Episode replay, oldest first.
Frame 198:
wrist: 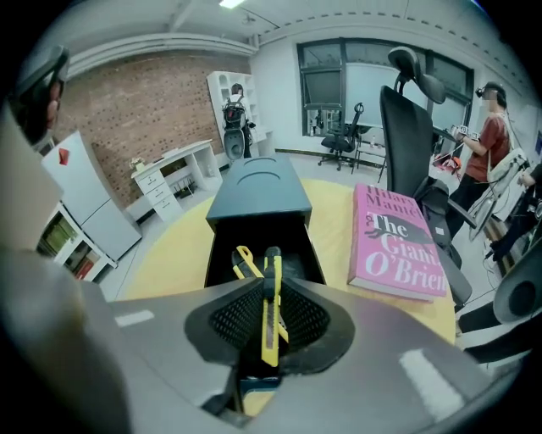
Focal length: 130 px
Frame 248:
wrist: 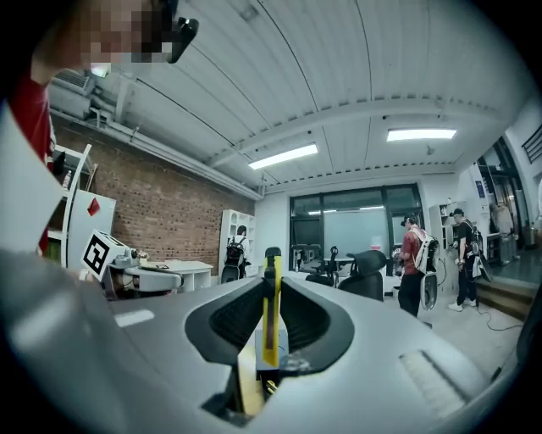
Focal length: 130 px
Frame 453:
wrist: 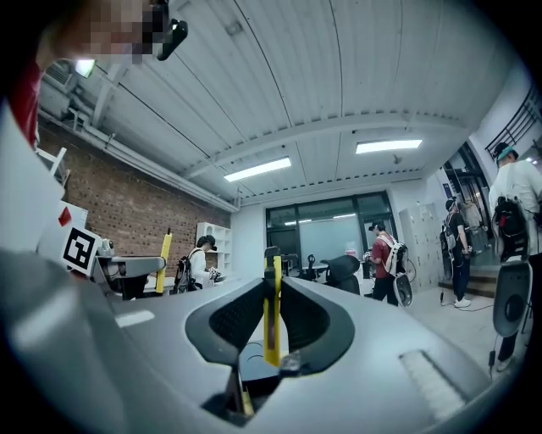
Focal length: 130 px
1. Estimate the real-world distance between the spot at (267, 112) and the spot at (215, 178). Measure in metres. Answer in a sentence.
It comes to 1.95 m.
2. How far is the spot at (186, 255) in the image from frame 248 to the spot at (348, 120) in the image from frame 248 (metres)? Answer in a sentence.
That's roughly 3.56 m.
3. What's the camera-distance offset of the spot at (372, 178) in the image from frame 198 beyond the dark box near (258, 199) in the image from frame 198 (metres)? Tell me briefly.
About 1.59 m.
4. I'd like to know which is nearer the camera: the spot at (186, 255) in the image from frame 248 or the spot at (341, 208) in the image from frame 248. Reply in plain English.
The spot at (186, 255) in the image from frame 248, I think.
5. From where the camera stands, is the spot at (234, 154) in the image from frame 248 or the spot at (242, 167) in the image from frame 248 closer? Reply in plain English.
The spot at (234, 154) in the image from frame 248, I think.
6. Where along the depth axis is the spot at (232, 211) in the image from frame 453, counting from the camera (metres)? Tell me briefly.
3.77 m, roughly.
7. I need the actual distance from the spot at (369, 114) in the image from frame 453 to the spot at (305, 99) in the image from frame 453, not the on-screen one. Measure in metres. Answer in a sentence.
That's roughly 0.93 m.
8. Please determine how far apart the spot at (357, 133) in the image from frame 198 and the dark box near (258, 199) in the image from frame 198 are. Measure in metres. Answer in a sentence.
I'd say 3.17 m.
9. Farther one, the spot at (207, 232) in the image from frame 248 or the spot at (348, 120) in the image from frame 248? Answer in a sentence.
The more distant is the spot at (207, 232) in the image from frame 248.
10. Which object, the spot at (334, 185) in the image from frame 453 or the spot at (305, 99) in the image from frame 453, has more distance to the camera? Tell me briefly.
the spot at (334, 185) in the image from frame 453
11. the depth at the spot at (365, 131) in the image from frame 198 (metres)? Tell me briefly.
Approximately 2.06 m.
